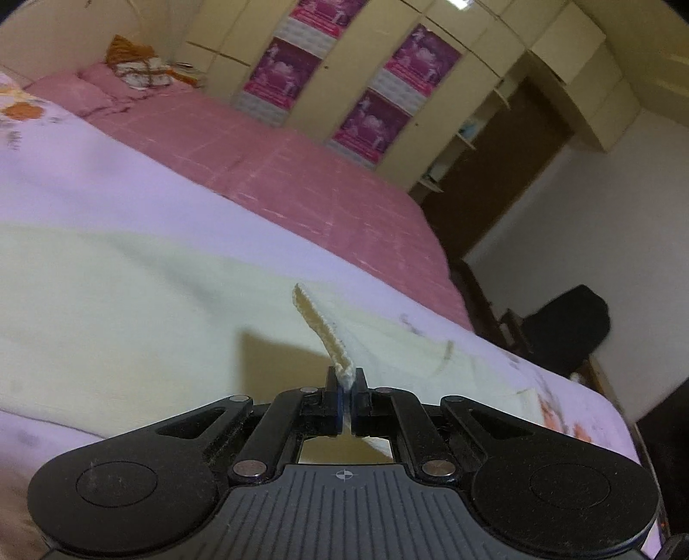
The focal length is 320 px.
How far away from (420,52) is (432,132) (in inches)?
24.01

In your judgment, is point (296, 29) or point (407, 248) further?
point (296, 29)

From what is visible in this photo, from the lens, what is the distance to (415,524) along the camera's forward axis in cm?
4.7

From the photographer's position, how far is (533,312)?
2.483m

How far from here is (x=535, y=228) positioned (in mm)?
2698

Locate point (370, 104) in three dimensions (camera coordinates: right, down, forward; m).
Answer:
(0.169, -1.338, 1.928)

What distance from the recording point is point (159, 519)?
4.1cm

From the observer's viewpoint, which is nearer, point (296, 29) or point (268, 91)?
point (296, 29)

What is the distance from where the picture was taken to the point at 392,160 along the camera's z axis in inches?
86.54

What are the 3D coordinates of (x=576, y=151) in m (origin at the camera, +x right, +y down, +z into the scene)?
(2.306, -1.479, 2.354)

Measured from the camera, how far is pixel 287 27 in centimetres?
153.3

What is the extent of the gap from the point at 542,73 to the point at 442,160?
49.93 inches

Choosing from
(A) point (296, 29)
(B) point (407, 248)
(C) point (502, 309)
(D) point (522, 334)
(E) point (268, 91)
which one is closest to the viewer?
(B) point (407, 248)

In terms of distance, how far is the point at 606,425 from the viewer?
474mm

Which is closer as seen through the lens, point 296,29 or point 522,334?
point 296,29

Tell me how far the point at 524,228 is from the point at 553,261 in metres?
0.579

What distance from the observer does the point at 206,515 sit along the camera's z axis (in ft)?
0.149

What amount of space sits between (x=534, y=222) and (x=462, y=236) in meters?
0.789

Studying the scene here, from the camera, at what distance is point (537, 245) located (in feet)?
8.646

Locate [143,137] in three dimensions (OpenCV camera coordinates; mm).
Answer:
(-554, -445, 674)

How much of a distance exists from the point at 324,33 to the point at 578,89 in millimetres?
2120

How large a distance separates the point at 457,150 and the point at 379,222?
199.7 cm

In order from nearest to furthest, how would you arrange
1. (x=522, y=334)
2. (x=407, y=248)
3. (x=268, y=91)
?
(x=407, y=248), (x=268, y=91), (x=522, y=334)
